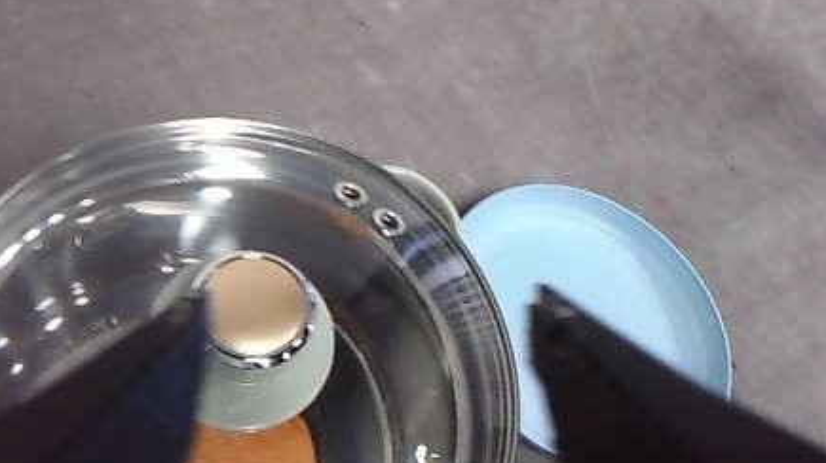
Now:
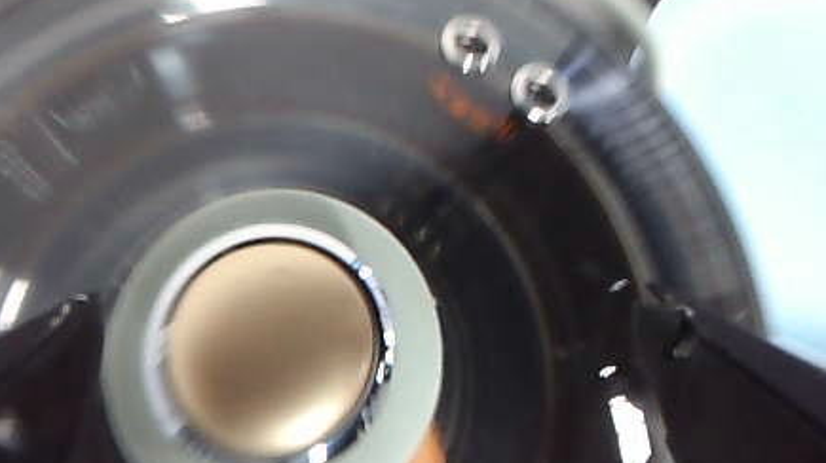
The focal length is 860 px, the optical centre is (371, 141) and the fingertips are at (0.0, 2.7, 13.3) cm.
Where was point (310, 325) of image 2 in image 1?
[272, 300]
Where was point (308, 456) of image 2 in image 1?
[262, 362]
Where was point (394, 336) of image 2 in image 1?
[313, 320]
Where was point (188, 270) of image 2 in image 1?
[211, 267]
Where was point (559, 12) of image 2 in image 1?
[402, 187]
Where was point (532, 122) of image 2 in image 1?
[385, 235]
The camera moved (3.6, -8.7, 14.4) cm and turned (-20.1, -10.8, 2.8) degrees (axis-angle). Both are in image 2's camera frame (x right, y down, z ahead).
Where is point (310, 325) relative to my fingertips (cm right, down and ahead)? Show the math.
Match in image 1: (272, 300)
Lens distortion: small
Corrected for the turn = (272, 300) rotated by (20.1, 10.8, -2.8) degrees = (437, -5)
Parallax in y = -5 − 325 = -330 px
Pixels from centre = -5 − 141 = -146 px
Depth = (focal length × move down − pixels from centre × move ahead) / parallax = (860 × (-8.7) − (-146) × 14.4) / (-330) = (-7482 − (-2102.4)) / (-330) = -5379.6 / (-330) = 16.3 cm
Right of the camera = (x − centre x) × depth / focal length = (310 − 371) × 16.3 / 860 = -1.2 cm
Down from the camera = (y − centre y) × depth / focal length = (325 − 141) × 16.3 / 860 = 3.5 cm
From the fingertips = (right, down, depth) − fingertips = (-1.2, 3.5, 16.3) − (0.0, 2.7, 13.3) = (-1.2, 0.8, 3.0) cm
Would the fingertips close on that exact spot? no
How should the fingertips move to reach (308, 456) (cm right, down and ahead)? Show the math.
Match in image 1: (262, 362)
Lens distortion: small
Corrected for the turn = (262, 362) rotated by (20.1, 10.8, -2.8) degrees = (430, 55)
Parallax in y = 55 − 456 = -401 px
Pixels from centre = 55 − 141 = -86 px
Depth = (focal length × move down − pixels from centre × move ahead) / parallax = (860 × (-8.7) − (-86) × 14.4) / (-401) = (-7482 − (-1238.4)) / (-401) = -6243.6 / (-401) = 15.6 cm
Right of the camera = (x − centre x) × depth / focal length = (308 − 371) × 15.6 / 860 = -1.1 cm
Down from the camera = (y − centre y) × depth / focal length = (456 − 141) × 15.6 / 860 = 5.7 cm
From the fingertips = (right, down, depth) − fingertips = (-1.1, 5.7, 15.6) − (0.0, 2.7, 13.3) = (-1.1, 3.0, 2.3) cm
Would the fingertips close on that exact spot? no
